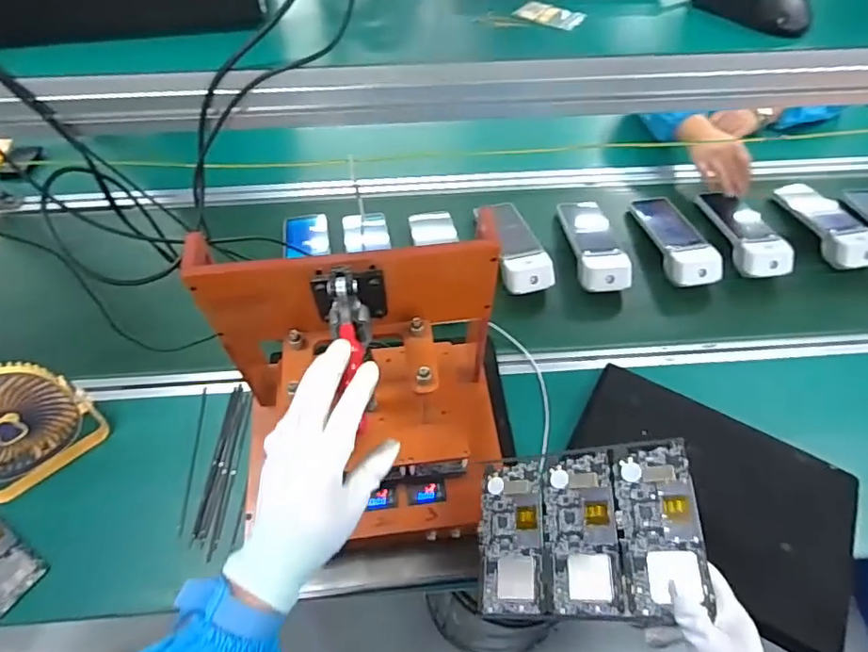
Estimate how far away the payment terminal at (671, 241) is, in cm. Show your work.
Edges: (654, 198), (705, 285)
Physical size ≈ 18.9 cm
Apparent size = √((705 − 654)² + (285 − 198)²) = 101 px
Focal length ≈ 530 px
Distance = focal length × physical size / apparent size = 530 × 18.9 / 101 = 99.2 cm
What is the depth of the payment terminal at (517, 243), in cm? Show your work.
Edges: (509, 202), (527, 294)
Physical size ≈ 16.8 cm
Apparent size = √((527 − 509)² + (294 − 202)²) = 94 px
Distance = focal length × physical size / apparent size = 530 × 16.8 / 94 = 94.7 cm
